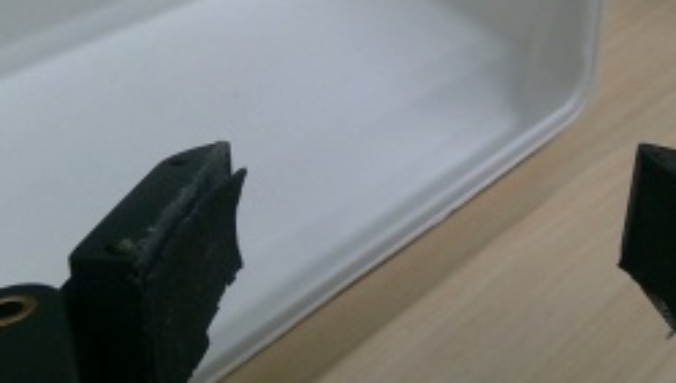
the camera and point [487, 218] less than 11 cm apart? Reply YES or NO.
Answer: NO
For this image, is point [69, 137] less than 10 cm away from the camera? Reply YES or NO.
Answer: NO
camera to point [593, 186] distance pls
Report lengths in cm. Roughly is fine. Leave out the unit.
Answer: 21
